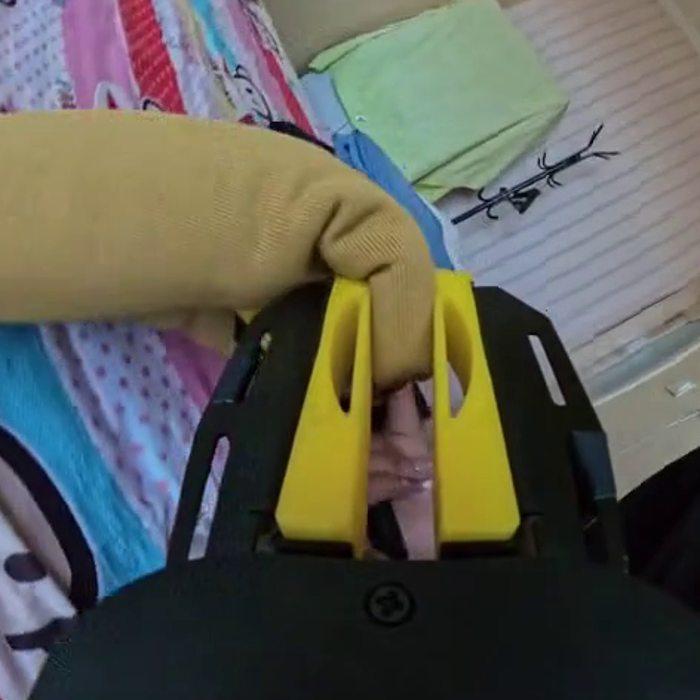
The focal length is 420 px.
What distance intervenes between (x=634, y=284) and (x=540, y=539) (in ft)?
9.152

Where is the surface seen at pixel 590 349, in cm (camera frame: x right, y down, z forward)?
(150.2, 3.8, 236.4)

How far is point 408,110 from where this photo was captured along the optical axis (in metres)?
1.874

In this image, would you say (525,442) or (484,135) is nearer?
(525,442)

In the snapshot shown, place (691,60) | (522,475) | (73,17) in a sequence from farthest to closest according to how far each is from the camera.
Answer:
(691,60) → (73,17) → (522,475)

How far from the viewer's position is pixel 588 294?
229.6 centimetres

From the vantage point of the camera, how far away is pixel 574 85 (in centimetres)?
198.2

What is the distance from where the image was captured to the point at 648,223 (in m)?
2.086

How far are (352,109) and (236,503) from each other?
2.214 metres

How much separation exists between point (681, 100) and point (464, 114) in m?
1.586

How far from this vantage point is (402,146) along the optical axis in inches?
75.34

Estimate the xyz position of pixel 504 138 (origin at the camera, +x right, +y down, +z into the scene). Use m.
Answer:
(0.795, -1.084, 1.885)

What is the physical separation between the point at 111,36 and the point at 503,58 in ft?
6.974

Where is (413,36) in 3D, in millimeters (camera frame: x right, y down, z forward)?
(294, -1641, 1789)

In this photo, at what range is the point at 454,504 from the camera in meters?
0.069

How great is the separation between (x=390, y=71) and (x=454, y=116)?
415mm

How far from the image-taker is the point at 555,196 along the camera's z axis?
2190 millimetres

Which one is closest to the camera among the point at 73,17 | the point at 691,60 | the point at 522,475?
the point at 522,475

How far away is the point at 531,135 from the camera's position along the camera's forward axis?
189.5cm

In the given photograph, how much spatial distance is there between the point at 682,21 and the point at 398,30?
2006mm

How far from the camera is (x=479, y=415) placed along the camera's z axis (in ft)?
0.263

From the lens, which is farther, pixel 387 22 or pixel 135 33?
pixel 387 22

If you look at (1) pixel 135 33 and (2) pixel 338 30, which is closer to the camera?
(1) pixel 135 33
